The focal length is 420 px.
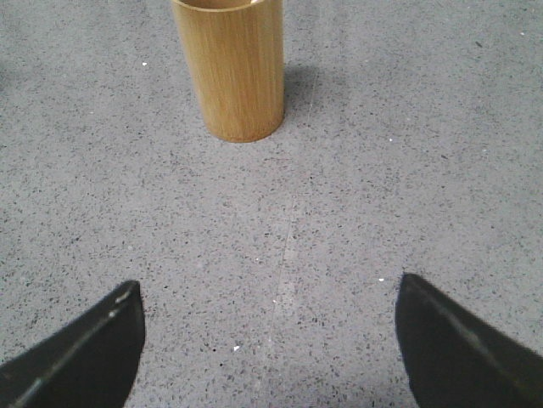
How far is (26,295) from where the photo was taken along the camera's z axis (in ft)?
1.006

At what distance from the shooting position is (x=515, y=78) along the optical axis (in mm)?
421

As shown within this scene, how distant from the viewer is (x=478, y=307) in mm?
285

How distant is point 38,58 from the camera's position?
1.581 feet

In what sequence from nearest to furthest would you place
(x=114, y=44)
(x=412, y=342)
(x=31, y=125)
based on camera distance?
(x=412, y=342) → (x=31, y=125) → (x=114, y=44)

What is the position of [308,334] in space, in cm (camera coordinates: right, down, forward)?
(2.6, 9.4, 28.0)

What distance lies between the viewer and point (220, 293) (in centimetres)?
30.0

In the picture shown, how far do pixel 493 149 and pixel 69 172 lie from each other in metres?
0.375

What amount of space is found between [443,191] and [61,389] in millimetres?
327

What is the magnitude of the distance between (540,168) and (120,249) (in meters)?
0.349

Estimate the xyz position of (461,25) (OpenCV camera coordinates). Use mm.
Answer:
(219, -191, 480)

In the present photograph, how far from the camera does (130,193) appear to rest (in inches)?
14.10

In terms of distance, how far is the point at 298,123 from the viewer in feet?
1.307

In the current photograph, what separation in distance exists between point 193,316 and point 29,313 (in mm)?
118

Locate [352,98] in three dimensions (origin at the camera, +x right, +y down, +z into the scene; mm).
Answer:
(83, -95, 417)

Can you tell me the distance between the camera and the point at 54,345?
0.263 ft

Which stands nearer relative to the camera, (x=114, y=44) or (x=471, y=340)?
(x=471, y=340)

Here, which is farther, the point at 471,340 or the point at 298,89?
the point at 298,89

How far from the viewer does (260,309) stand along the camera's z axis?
29.2 centimetres

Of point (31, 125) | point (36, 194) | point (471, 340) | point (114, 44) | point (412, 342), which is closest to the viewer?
point (471, 340)

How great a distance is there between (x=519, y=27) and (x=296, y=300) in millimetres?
411

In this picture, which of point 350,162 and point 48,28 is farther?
point 48,28

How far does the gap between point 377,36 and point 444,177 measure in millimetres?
206
